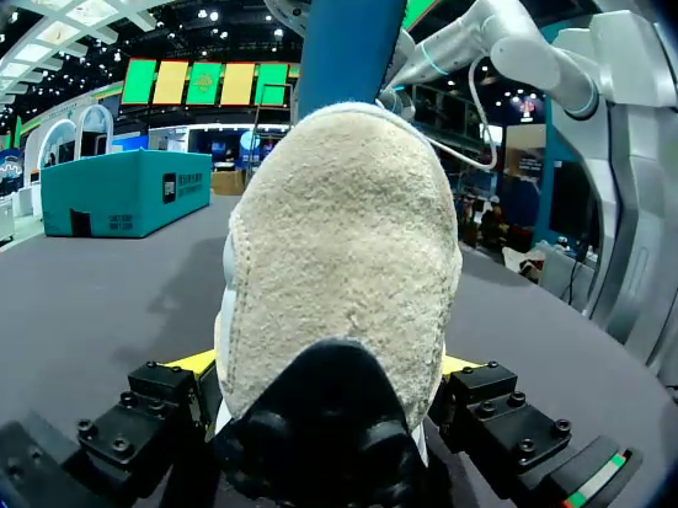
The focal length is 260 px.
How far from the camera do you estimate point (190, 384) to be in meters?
0.069

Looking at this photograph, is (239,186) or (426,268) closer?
(426,268)

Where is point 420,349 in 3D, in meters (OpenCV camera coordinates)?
(0.021, 0.025, 0.062)

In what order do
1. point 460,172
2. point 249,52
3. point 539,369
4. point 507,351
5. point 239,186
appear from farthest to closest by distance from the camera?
1. point 249,52
2. point 239,186
3. point 460,172
4. point 507,351
5. point 539,369

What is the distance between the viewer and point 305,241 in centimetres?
6.3

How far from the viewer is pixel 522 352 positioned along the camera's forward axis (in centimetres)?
16.4

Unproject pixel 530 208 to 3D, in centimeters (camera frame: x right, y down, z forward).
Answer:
(285.1, -68.5, 305.1)

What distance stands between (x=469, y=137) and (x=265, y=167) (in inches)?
117.76

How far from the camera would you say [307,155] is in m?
0.064

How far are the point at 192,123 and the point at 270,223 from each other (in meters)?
6.434

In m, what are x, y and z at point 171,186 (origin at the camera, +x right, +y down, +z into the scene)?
(-0.315, -0.130, 0.407)

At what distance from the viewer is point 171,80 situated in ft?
13.571

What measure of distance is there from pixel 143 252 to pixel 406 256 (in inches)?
13.69

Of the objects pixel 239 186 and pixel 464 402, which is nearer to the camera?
pixel 464 402

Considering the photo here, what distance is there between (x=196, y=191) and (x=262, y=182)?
1.921ft

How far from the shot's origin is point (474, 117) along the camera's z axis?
2.275 m

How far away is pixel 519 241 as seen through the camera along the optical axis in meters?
3.008

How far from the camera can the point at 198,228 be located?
1.367 ft

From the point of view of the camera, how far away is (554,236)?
6.290ft

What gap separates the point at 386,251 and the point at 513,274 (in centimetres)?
41.0

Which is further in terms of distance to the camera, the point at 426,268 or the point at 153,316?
the point at 153,316

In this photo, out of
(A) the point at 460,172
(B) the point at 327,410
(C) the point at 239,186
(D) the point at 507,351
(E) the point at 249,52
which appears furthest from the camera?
(E) the point at 249,52

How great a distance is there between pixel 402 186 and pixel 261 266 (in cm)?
4.2
